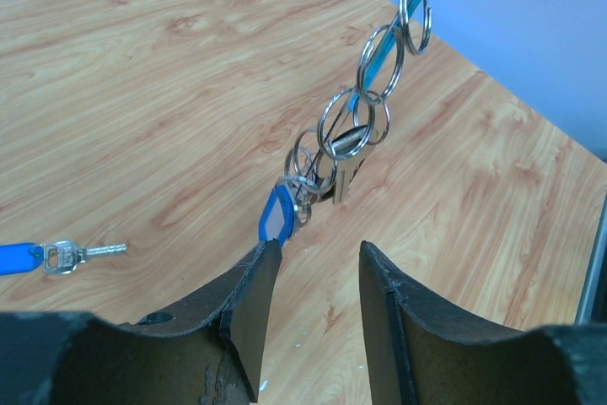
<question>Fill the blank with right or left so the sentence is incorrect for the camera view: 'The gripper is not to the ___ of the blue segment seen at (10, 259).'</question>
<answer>right</answer>
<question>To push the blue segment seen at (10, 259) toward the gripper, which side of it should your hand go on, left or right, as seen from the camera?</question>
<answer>left</answer>
